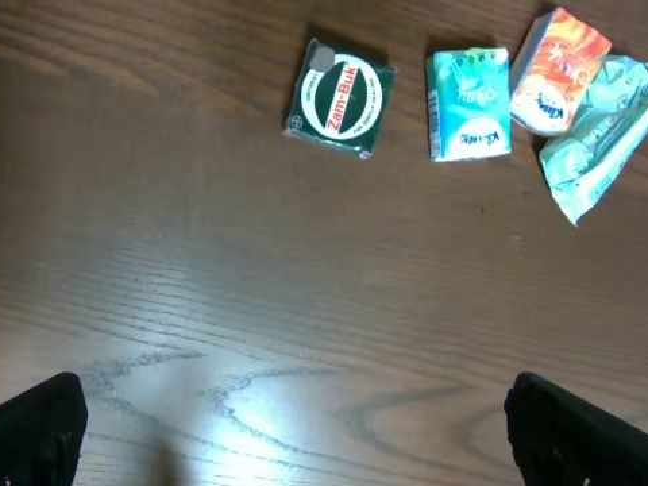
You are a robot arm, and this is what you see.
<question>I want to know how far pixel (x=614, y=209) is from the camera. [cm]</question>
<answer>37.6 cm</answer>
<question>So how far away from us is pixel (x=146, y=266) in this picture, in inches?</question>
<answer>12.2 in</answer>
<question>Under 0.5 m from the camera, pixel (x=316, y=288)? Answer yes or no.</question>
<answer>Yes</answer>
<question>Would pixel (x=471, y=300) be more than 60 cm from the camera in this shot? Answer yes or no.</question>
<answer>No</answer>
